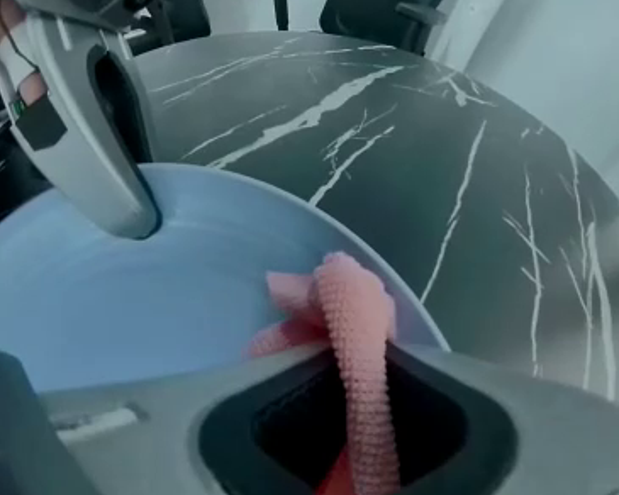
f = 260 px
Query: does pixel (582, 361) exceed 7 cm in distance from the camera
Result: yes
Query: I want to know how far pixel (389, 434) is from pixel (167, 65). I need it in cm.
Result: They're about 34.5 cm apart.
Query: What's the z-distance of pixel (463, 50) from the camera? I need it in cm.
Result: Roughly 55.7 cm.
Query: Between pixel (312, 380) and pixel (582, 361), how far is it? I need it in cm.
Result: About 19.9 cm, straight-line.
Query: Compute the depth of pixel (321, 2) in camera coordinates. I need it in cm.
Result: Roughly 81.5 cm from the viewpoint.
